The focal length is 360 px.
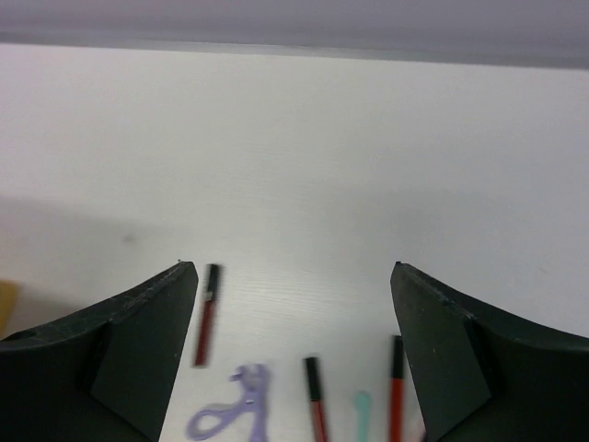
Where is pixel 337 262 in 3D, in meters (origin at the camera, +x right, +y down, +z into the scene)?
(0.047, 0.045, 0.374)

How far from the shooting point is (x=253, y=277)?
37.7 centimetres

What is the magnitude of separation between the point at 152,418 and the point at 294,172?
1.066 ft

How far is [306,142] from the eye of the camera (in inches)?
16.46

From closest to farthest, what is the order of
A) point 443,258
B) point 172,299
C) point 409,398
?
point 172,299 < point 409,398 < point 443,258

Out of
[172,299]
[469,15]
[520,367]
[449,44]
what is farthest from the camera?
[449,44]

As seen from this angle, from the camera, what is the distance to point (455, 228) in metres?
0.375

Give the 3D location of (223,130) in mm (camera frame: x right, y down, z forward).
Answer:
(-81, -106, 432)

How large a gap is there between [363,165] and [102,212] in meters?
0.301

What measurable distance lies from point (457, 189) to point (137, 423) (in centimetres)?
37.5

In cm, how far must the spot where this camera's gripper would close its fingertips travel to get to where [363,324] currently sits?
23.3

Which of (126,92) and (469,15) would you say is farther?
(126,92)

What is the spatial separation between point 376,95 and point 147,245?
0.315 m

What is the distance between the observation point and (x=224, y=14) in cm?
44.9

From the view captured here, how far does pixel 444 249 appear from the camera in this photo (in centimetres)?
36.9

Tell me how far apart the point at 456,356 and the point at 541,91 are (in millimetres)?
448

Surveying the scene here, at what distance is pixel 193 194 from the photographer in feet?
1.344

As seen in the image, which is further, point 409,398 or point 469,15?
point 469,15

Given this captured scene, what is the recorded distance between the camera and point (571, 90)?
41.2 cm

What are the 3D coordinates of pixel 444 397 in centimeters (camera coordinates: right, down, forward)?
(4.1, 4.8, 9.7)

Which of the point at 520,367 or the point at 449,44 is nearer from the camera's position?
the point at 520,367

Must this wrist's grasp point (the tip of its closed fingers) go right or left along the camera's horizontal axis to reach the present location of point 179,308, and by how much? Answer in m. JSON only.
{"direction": "left", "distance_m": 0.040}

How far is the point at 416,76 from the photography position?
434 mm

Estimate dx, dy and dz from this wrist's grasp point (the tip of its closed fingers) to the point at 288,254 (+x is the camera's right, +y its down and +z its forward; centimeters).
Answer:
(-0.3, 1.6, 23.2)

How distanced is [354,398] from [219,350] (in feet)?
0.452

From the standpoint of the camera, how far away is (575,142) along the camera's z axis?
39.3cm

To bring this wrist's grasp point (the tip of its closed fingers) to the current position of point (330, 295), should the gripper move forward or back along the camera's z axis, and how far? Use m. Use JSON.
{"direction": "forward", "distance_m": 0.216}
